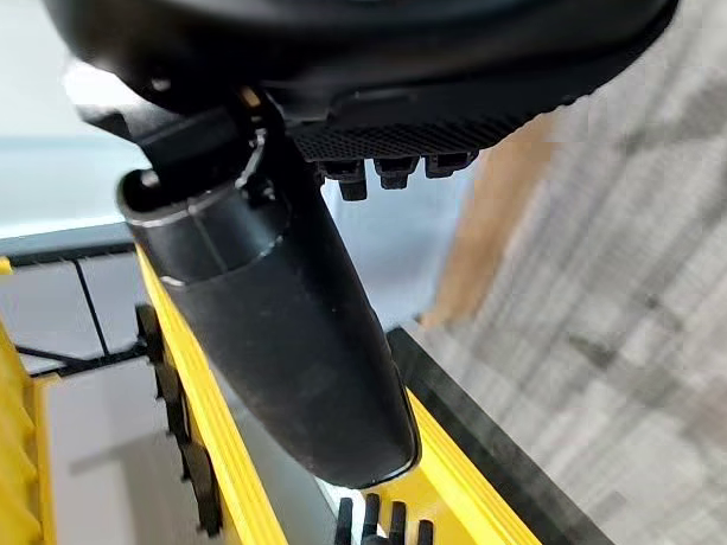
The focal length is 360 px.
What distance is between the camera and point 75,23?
0.146 feet

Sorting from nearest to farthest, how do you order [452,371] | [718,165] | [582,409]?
[718,165], [582,409], [452,371]

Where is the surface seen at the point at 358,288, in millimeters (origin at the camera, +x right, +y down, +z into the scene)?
(-1, 4, 79)

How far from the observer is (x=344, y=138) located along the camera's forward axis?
0.071 m

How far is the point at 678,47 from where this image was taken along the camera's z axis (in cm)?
52.5

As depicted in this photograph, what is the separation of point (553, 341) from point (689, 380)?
224 millimetres

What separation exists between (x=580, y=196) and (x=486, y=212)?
170mm

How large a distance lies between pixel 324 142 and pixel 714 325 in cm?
71.5

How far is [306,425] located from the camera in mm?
80

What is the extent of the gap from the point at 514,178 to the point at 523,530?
653 mm

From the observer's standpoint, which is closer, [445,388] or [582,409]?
[582,409]

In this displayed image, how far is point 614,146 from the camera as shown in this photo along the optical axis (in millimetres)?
613

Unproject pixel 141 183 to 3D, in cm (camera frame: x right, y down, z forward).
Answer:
(-3.7, -1.5, 6.0)

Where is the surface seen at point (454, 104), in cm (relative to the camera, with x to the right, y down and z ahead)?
(1.5, -2.7, 6.0)

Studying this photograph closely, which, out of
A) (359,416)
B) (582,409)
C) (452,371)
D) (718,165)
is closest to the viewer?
(359,416)

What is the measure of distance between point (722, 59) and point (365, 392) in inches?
27.63

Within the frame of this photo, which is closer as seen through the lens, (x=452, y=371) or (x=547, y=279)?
(x=547, y=279)

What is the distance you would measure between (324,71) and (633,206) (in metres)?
0.716

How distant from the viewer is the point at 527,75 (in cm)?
5.3

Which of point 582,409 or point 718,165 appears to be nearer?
point 718,165

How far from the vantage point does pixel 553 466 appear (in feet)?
2.619

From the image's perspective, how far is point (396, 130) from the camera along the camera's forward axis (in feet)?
0.225

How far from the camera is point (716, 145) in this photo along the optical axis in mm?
507
